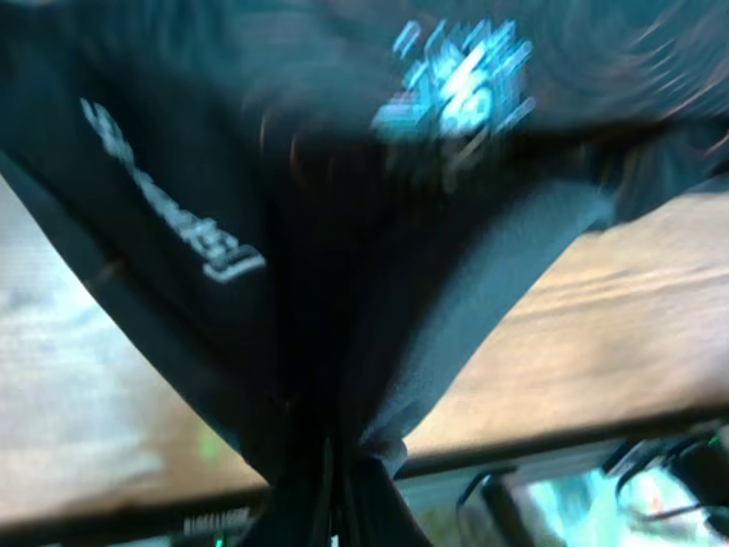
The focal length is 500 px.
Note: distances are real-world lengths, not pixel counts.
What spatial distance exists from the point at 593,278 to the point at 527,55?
176 millimetres

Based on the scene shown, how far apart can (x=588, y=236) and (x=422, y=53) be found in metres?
0.166

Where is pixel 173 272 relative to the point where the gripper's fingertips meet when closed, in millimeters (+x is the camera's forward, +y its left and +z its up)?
(114, 77, 34)

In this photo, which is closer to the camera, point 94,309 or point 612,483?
point 94,309

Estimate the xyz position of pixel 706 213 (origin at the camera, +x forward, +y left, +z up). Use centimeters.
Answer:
(32.8, -22.1, 3.9)

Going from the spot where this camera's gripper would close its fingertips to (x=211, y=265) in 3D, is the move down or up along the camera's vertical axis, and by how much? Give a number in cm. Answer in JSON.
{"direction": "up", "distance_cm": 3.8}

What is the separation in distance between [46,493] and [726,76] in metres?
0.456

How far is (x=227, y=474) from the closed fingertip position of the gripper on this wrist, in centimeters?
29.4

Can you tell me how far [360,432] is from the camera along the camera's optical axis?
0.087 meters

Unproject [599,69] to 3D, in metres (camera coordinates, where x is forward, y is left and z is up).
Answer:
(0.232, -0.108, 0.094)

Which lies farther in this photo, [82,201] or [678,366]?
[678,366]

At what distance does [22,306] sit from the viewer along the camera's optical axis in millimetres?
209

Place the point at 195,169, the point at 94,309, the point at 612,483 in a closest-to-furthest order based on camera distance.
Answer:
1. the point at 195,169
2. the point at 94,309
3. the point at 612,483

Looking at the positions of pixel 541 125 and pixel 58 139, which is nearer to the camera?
pixel 58 139

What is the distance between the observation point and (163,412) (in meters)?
0.285

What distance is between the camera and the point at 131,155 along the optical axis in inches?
7.36

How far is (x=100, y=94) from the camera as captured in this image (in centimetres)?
17.1

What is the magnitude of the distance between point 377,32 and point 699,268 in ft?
1.032

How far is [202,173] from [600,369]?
37.1 centimetres

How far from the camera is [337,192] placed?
0.227 m

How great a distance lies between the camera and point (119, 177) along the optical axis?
18.9 centimetres

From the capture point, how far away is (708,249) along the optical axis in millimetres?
357

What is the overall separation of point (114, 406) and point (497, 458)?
331 millimetres

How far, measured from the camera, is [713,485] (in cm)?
47.5

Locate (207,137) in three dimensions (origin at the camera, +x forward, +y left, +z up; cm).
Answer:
(19.3, 6.3, 5.4)

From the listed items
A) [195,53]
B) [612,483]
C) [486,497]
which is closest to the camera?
[195,53]

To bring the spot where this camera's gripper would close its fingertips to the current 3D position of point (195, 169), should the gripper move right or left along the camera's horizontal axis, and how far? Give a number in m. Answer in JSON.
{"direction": "left", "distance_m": 0.063}
